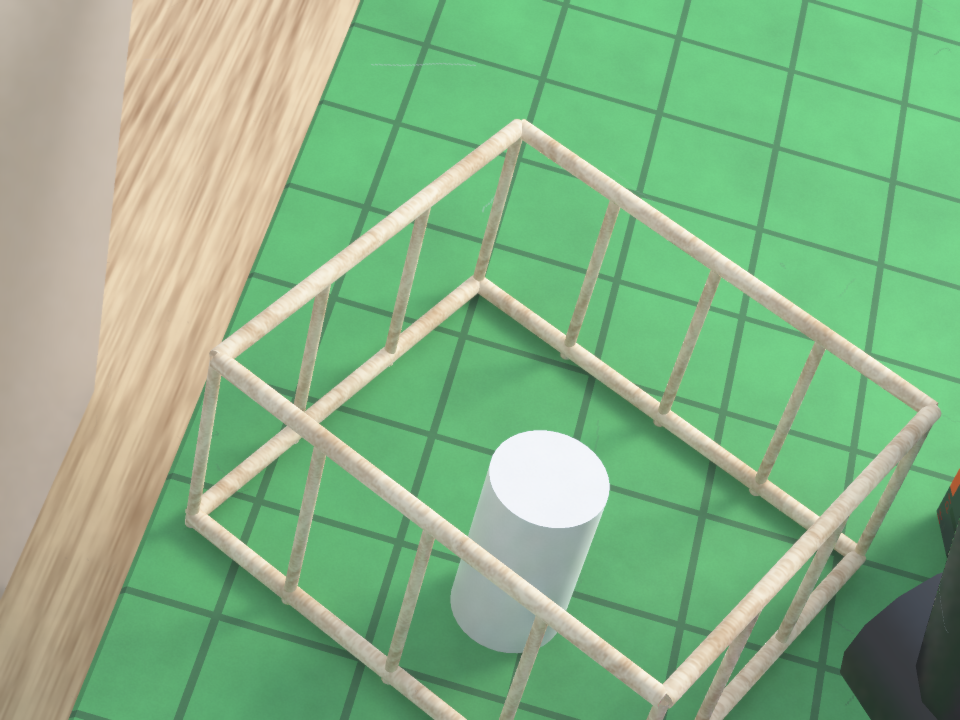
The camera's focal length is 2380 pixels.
(1) For the surface at x=834, y=529 and the surface at x=60, y=14, which is farther from the camera? Answer in a sentence.
Solution: Of the surface at x=834, y=529 and the surface at x=60, y=14, the more remote from the camera is the surface at x=60, y=14.
(2) Could you estimate how far the cylinder near x=530, y=533 is from the camera? No need to be exact. Answer in a sentence.
Solution: The distance from the camera to the cylinder near x=530, y=533 comes out to 795 millimeters.
(3) What's the depth of the surface at x=720, y=609 in this frame? No need to be exact. Answer in a sentence.
Solution: The scene depth at the surface at x=720, y=609 is 877 millimeters.
(4) From this vantage point, how far off is the surface at x=866, y=185? No need to be exact. Answer in a sentence.
Solution: The photo places the surface at x=866, y=185 at a depth of 1044 millimeters.
(5) Work out how far the surface at x=427, y=320 is from the camera's viewpoint. No need to be exact. Answer in a sentence.
Solution: From the viewpoint of this photo, the surface at x=427, y=320 is 933 millimeters away.
(6) Please determine how far apart the cylinder near x=530, y=533 and the surface at x=834, y=529 are. No need to be exact. Answer in a sentence.
Solution: The distance separating the cylinder near x=530, y=533 and the surface at x=834, y=529 is roughly 101 millimeters.
(7) Looking at this photo, what's the depth of the surface at x=115, y=113? No need to be exact. Answer in a sentence.
Solution: Along the camera's viewing axis, the surface at x=115, y=113 is 1650 millimeters out.
